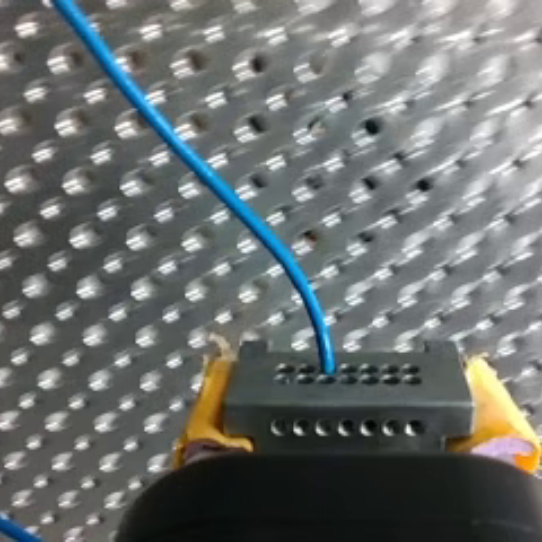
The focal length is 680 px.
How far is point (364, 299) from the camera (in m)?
0.26
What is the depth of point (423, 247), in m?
0.25
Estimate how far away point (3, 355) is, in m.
0.27
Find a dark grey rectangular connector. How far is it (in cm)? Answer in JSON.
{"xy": [353, 391], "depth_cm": 11.5}
